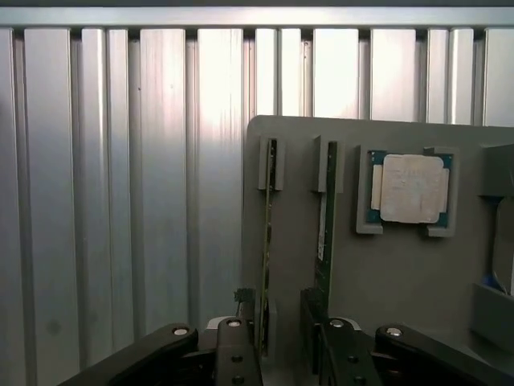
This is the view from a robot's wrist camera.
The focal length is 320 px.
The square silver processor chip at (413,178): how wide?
About 3.9 centimetres across.
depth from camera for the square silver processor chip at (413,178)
Estimated at 19.9 centimetres.
